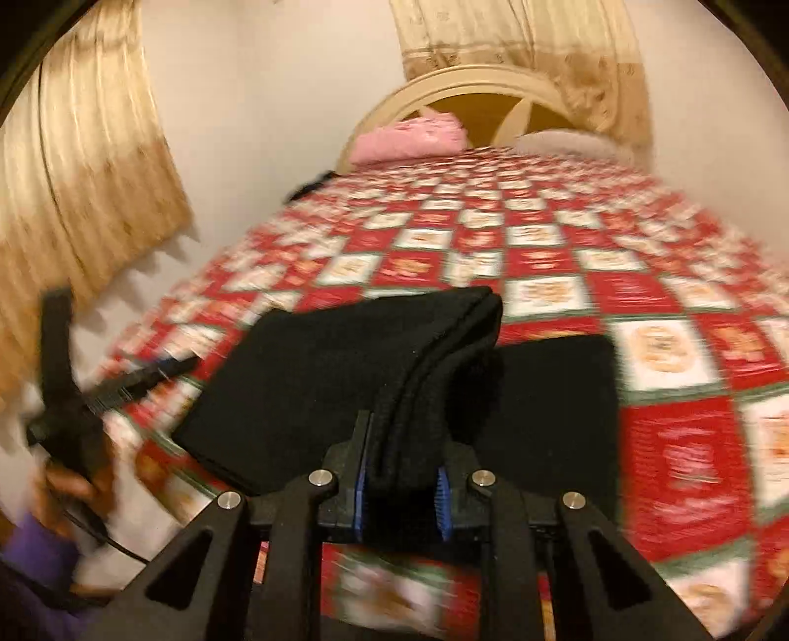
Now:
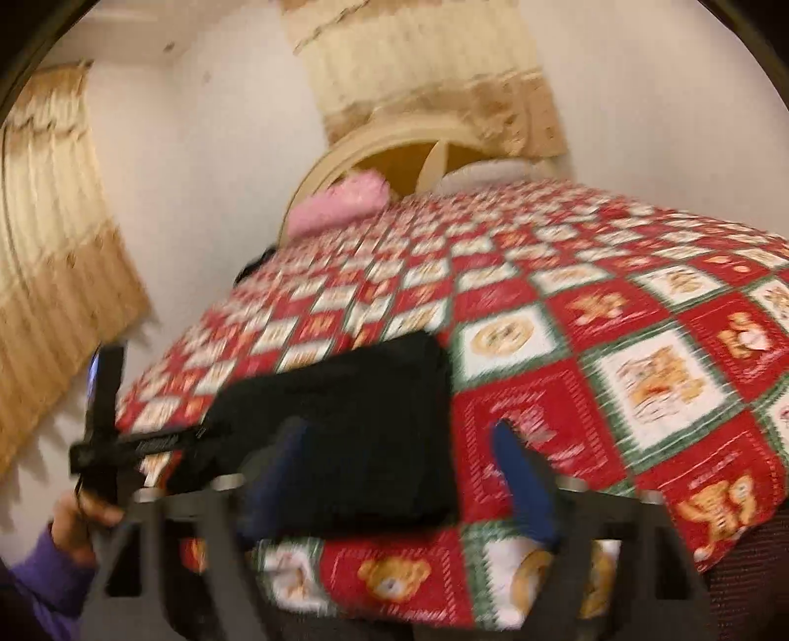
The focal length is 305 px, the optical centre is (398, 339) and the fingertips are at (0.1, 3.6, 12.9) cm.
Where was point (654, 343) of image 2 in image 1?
[781, 402]
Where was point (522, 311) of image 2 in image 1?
[672, 322]
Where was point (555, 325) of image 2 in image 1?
[709, 351]
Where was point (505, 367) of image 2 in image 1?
[674, 388]
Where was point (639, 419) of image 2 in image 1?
[768, 477]
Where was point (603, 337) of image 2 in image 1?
[748, 381]
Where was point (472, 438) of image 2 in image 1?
[645, 466]
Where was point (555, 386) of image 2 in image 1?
[718, 424]
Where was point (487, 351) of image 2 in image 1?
[650, 362]
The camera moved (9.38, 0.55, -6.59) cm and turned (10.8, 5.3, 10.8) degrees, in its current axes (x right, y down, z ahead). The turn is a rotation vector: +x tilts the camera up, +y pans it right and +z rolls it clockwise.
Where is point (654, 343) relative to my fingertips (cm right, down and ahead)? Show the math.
Same point in image 1: (781, 402)
Lens distortion: too large to triangulate
Estimated depth ≈ 15.4 cm
Right of the camera ≈ 17.7 cm
Down from the camera ≈ 0.3 cm
Offset = (right, down, depth) − fingertips = (17.7, 0.3, 15.4) − (0.1, 3.6, 12.9) = (17.6, -3.3, 2.5) cm
Between the fingers? no
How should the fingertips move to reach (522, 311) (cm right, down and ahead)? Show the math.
Same point in image 1: (672, 322)
Lens distortion: too large to triangulate
Estimated depth ≈ 26.4 cm
Right of the camera ≈ 11.5 cm
Down from the camera ≈ -2.6 cm
Offset = (right, down, depth) − fingertips = (11.5, -2.6, 26.4) − (0.1, 3.6, 12.9) = (11.4, -6.2, 13.5) cm
Between the fingers? no
